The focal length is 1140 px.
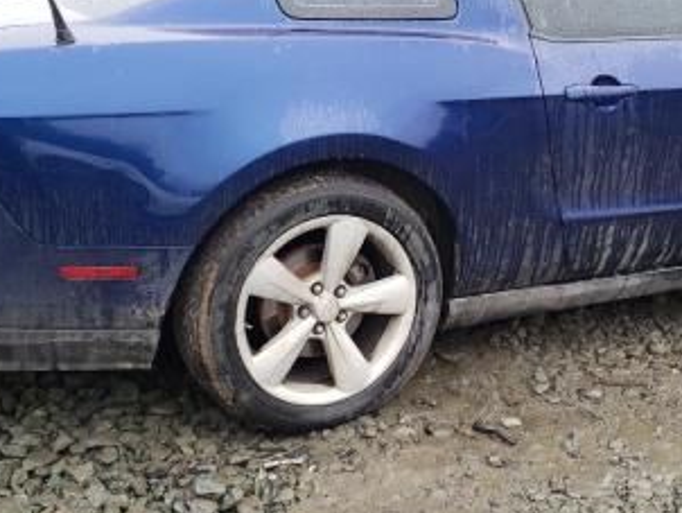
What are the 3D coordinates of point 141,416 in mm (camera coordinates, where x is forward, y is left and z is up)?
(3137, 538, -434)

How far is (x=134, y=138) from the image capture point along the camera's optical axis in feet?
8.75

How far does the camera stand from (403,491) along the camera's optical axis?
2.85m

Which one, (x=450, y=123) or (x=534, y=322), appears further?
(x=534, y=322)

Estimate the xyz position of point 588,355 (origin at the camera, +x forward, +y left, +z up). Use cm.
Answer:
(357, -79, -32)

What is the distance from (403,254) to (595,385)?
808 millimetres

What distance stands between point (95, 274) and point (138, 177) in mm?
258

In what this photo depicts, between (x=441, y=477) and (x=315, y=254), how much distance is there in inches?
26.3

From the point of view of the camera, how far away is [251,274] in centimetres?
286

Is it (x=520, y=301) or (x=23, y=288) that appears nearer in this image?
(x=23, y=288)

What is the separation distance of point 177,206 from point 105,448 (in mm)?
702

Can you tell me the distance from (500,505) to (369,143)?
0.96 meters

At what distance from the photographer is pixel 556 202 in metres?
3.20

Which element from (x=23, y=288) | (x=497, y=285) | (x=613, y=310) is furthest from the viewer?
(x=613, y=310)

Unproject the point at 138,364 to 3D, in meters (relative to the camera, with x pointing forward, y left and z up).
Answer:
(2.87, 0.50, -0.27)

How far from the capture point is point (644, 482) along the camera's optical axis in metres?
2.88

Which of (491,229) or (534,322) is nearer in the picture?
(491,229)

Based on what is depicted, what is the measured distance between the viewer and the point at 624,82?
3.21 metres

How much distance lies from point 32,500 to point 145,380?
2.00 ft

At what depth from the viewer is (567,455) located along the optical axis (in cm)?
301

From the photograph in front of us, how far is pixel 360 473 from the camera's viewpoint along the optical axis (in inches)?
115

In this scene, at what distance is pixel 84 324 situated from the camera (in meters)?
2.79

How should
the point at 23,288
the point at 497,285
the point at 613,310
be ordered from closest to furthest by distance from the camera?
1. the point at 23,288
2. the point at 497,285
3. the point at 613,310
